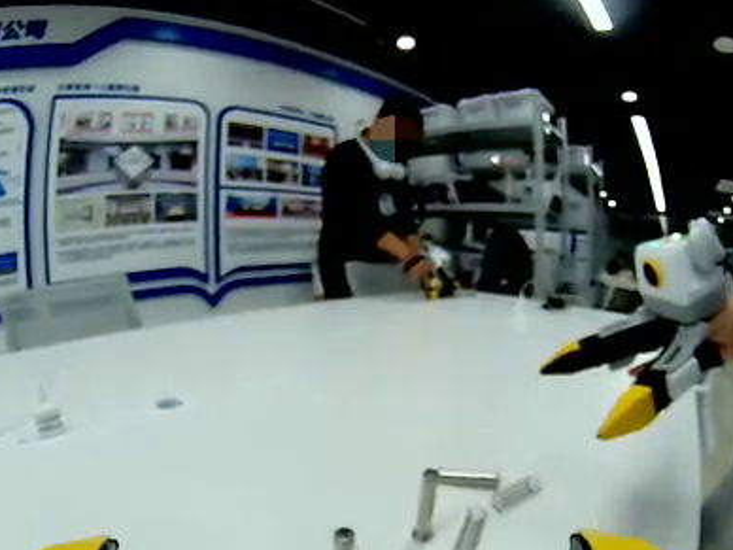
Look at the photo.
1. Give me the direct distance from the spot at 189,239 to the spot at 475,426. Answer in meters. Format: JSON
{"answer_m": 2.09}
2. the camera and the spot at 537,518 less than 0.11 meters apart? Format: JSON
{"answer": false}
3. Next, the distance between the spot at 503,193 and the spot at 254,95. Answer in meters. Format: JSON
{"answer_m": 1.69}
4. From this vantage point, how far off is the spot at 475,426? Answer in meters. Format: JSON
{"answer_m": 0.44}
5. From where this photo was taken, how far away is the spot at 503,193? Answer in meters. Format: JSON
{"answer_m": 2.39}
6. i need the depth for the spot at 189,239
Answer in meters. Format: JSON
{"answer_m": 2.15}
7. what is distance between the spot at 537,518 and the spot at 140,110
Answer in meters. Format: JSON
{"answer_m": 2.41}
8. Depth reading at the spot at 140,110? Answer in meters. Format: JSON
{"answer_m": 1.86}
